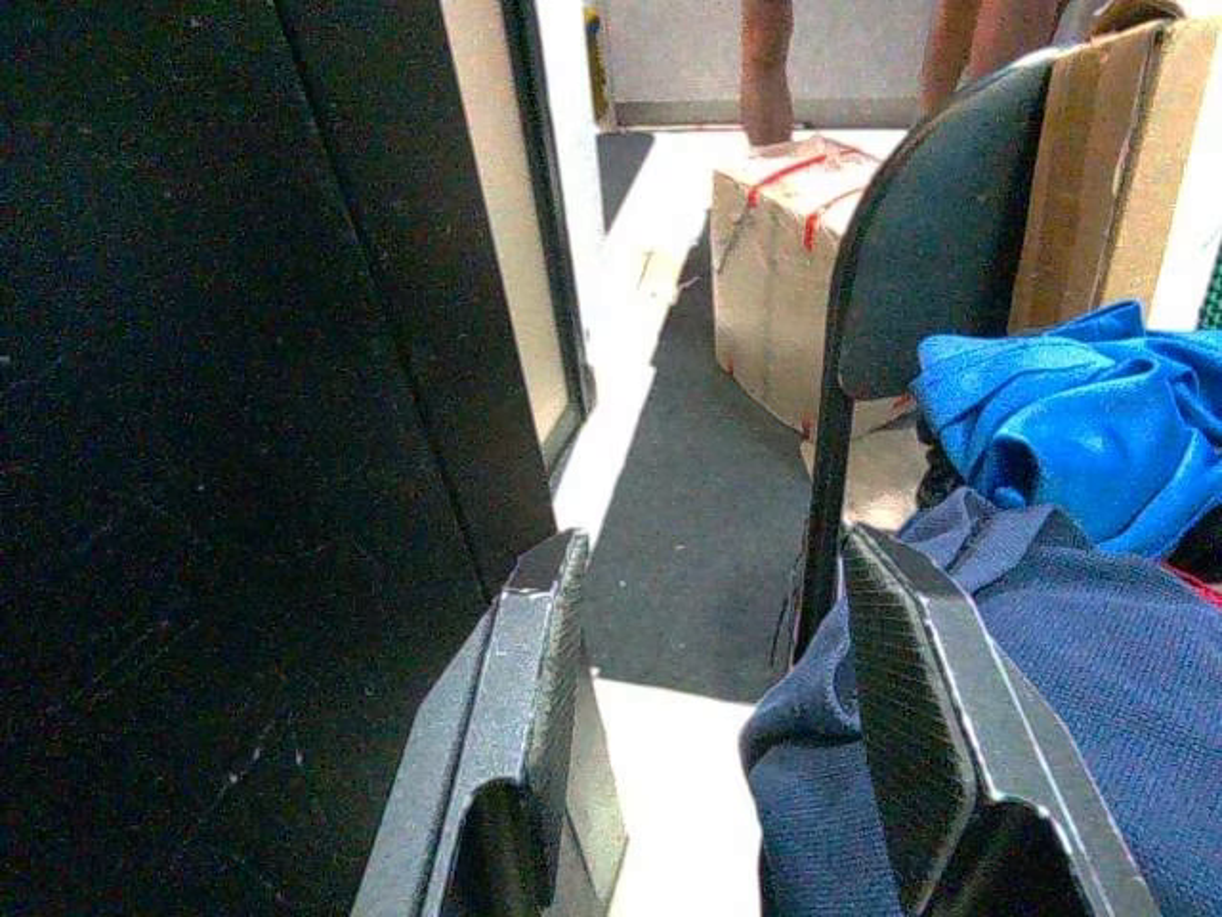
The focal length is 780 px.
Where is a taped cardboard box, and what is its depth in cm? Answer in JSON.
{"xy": [783, 209], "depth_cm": 99.5}
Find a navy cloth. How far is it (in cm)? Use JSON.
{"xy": [1114, 640], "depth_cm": 18.3}
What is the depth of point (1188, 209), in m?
0.30
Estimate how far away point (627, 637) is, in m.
0.97
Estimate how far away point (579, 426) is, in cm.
122.2
